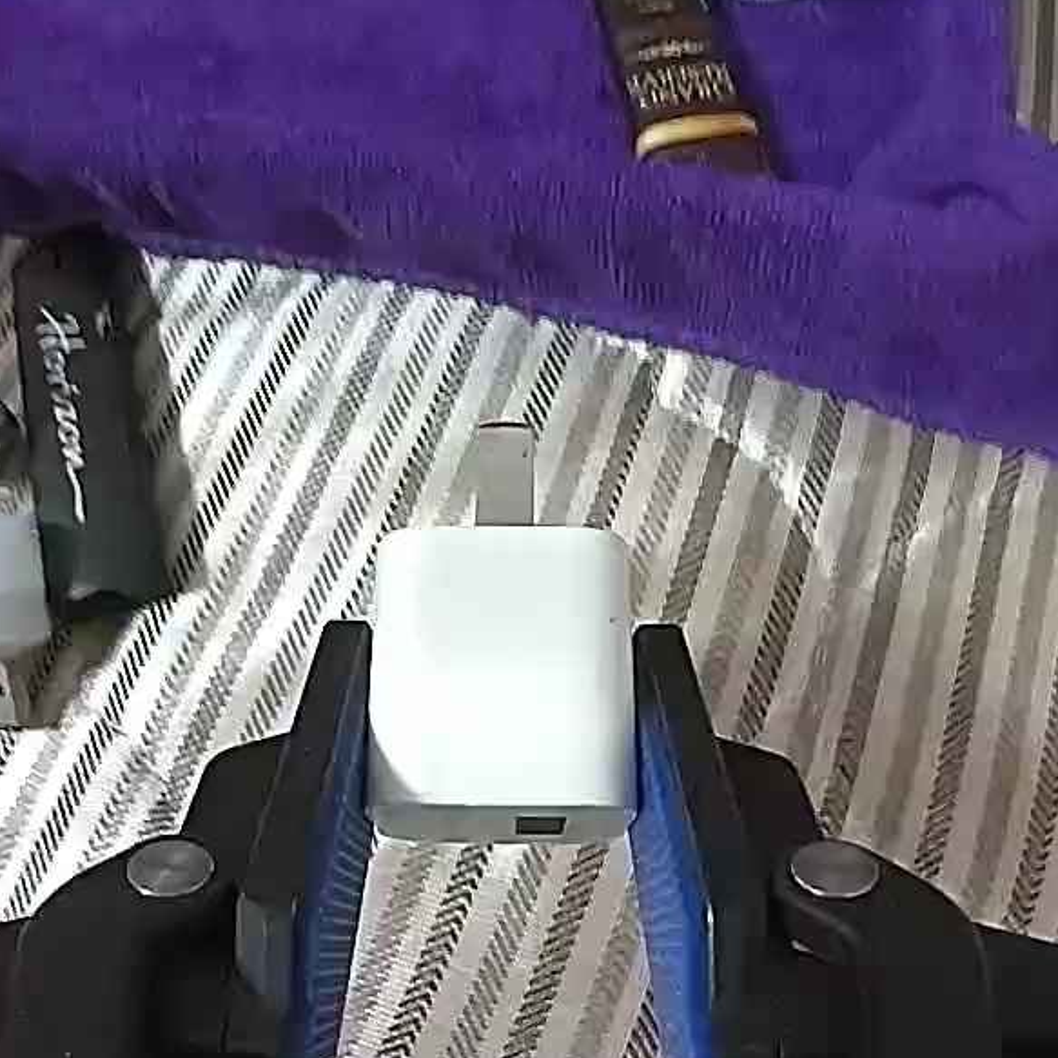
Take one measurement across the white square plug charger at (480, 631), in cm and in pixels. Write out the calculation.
Actual size ≈ 2.6 cm
Edge pixels: (372, 631), (632, 633)
Size in pixels = √((632 - 372)² + (633 - 631)²) = 260 px
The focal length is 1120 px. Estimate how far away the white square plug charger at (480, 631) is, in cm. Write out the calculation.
Distance = focal length · actual size / size in pixels = 1120 · 2.6 / 260 = 11.2 cm
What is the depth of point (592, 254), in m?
0.174
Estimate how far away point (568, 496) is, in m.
0.180
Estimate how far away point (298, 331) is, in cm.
20.2
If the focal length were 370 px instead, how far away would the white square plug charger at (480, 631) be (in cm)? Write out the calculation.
Distance = focal length · actual size / size in pixels = 370 · 2.6 / 260 = 3.7 cm
